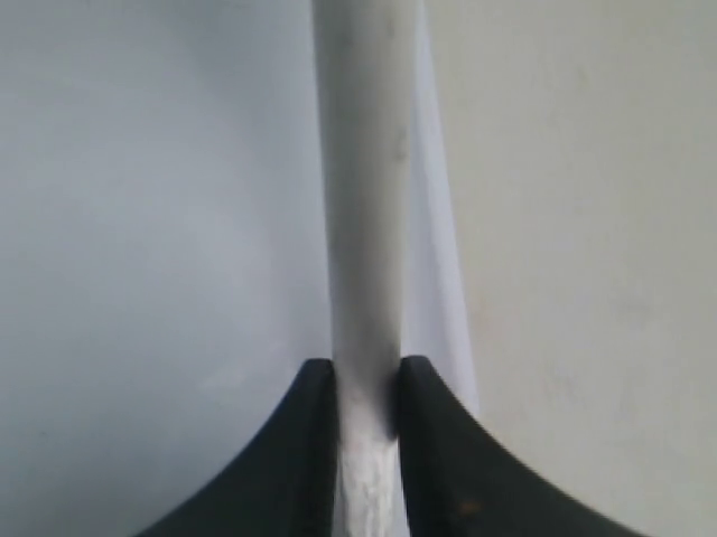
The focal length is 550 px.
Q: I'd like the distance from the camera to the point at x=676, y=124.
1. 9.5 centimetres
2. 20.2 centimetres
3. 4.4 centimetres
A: 2. 20.2 centimetres
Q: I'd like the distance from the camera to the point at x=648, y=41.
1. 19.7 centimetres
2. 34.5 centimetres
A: 1. 19.7 centimetres
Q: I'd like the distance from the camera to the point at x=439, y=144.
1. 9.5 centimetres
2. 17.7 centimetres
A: 2. 17.7 centimetres
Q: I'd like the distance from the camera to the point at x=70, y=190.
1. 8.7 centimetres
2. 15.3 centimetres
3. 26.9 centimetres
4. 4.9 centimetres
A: 2. 15.3 centimetres
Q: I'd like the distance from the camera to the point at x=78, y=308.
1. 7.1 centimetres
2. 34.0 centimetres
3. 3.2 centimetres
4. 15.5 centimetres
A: 4. 15.5 centimetres
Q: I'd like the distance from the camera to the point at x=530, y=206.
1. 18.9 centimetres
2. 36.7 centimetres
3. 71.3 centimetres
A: 1. 18.9 centimetres
